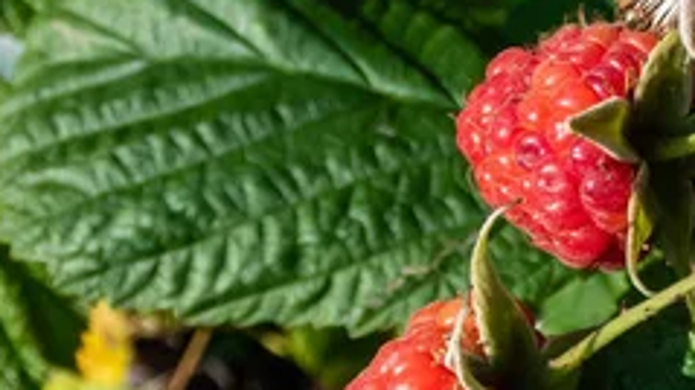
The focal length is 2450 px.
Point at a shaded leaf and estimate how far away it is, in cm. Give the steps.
Pixel: (236, 135)
Edges: (21, 65), (475, 216)
Span in the image = √((475 − 21)² + (216 − 65)²) = 478 px
True span ≈ 5.1 cm
Depth = focal length × true span / span in the image = 2450 × 5.1 / 478 = 26.1 cm
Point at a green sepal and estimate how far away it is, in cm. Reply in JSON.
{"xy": [513, 359], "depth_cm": 19.9}
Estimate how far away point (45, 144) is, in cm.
26.7
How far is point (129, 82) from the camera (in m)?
0.270
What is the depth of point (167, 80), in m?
0.268
